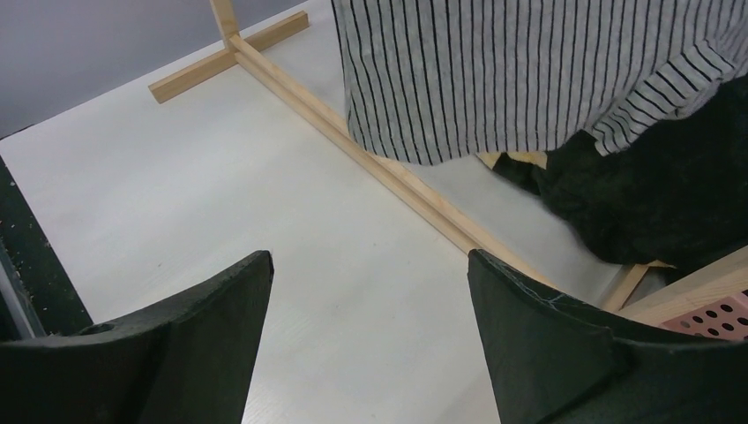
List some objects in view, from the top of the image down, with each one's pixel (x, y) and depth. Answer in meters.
- black garment: [677, 197]; 0.335 m
- wooden clothes rack: [728, 276]; 0.219 m
- pink perforated basket: [727, 318]; 0.334 m

